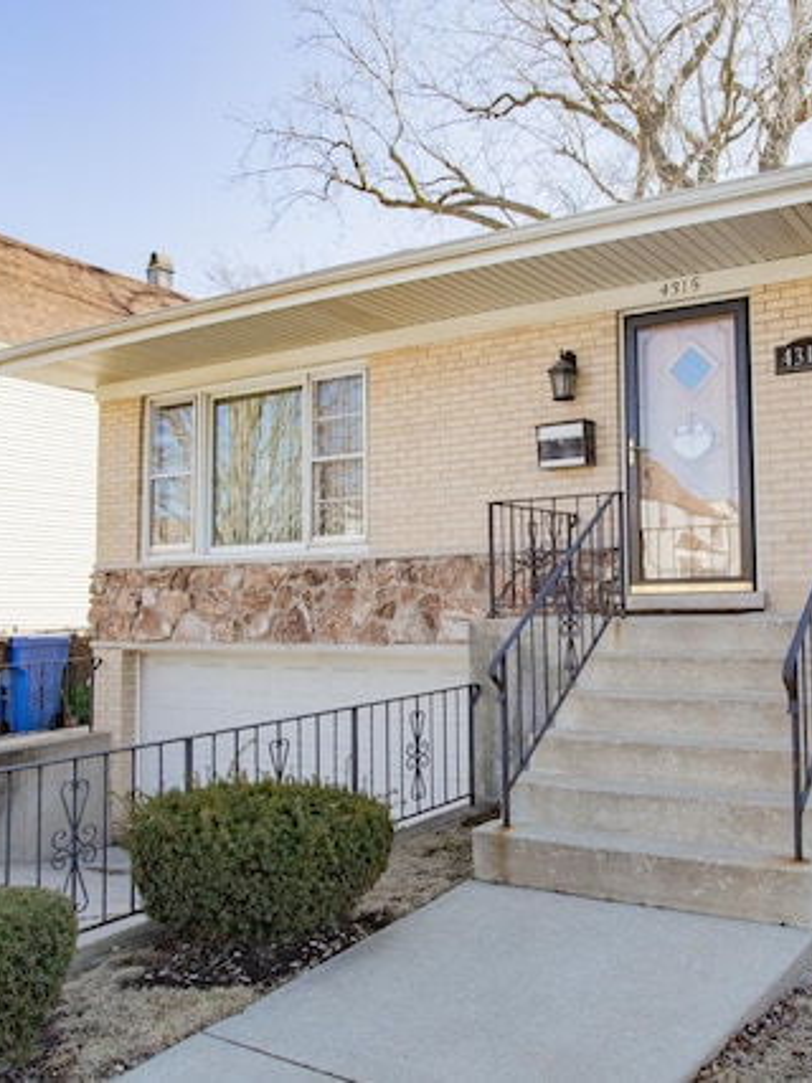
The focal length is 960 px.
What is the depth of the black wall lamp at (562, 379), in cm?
691.8
